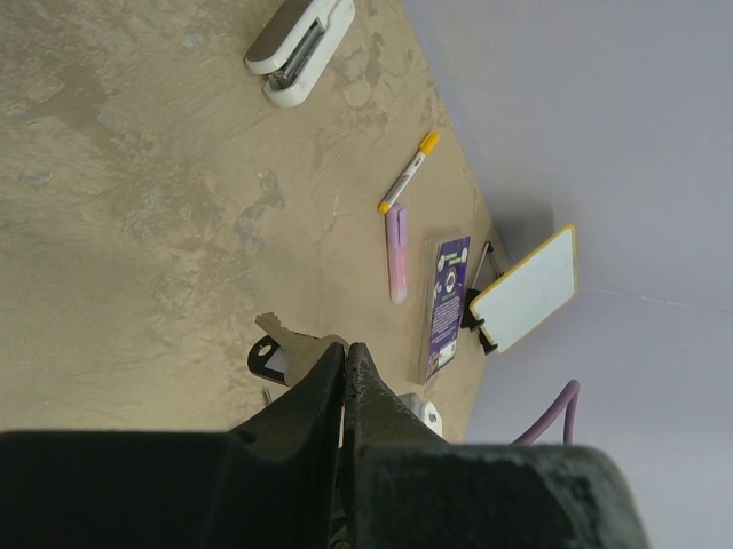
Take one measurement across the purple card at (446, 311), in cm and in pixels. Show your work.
Actual size ~ 19.4 cm
Endpoints: (440, 367), (454, 240)
Size in the image = sqrt((454 - 440)**2 + (367 - 240)**2) = 128 px
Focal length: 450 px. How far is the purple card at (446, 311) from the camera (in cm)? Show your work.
Depth = focal length * actual size / size in the image = 450 * 19.4 / 128 = 68.2 cm
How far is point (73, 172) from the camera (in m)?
0.220
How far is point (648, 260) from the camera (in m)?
0.779
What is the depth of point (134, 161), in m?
0.244
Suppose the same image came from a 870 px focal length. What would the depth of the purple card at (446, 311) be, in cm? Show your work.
Depth = focal length * actual size / size in the image = 870 * 19.4 / 128 = 131.9 cm
